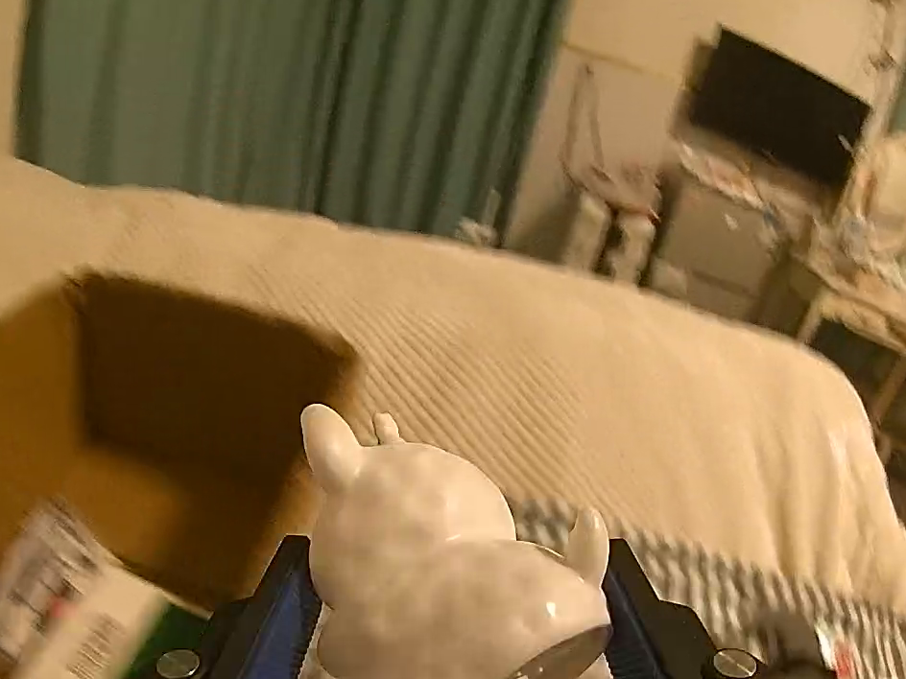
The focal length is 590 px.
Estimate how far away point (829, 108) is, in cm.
175.3
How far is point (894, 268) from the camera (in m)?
1.85
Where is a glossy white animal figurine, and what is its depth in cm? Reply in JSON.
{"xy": [452, 623], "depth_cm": 8.7}
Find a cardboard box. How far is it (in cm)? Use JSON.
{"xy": [137, 403], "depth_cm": 38.8}
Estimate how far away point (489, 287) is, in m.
0.64
